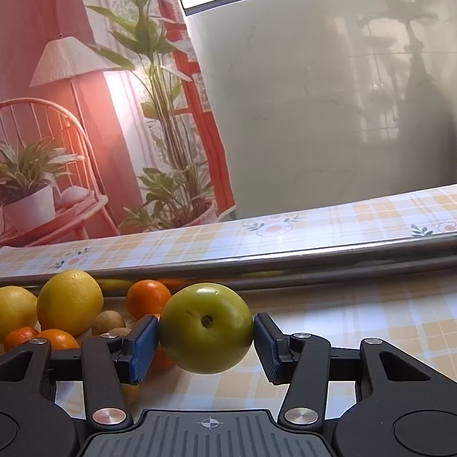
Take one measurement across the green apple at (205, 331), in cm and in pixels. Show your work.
Physical size ≈ 3.8 cm
Edge pixels: (205, 283), (205, 373)
Size in pixels = 373 − 283 = 90 px
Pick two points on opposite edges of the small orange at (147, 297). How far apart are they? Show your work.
Physical size ≈ 3.7 cm
Edge pixels: (125, 304), (169, 291)
Size in pixels = √((169 − 125)² + (304 − 291)²) = 46 px
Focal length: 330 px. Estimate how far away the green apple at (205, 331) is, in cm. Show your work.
Distance from the camera = focal length × physical size / size in pixels = 330 × 3.8 / 90 = 13.9 cm
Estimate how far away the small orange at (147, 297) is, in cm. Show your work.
Distance from the camera = focal length × physical size / size in pixels = 330 × 3.7 / 46 = 26.5 cm
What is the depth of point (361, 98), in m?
1.075
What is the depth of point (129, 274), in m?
0.285
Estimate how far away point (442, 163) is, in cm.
107.9
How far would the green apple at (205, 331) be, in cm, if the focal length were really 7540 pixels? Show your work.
Distance from the camera = focal length × physical size / size in pixels = 7540 × 3.8 / 90 = 318.4 cm
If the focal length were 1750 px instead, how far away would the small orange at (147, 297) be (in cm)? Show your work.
Distance from the camera = focal length × physical size / size in pixels = 1750 × 3.7 / 46 = 140.8 cm
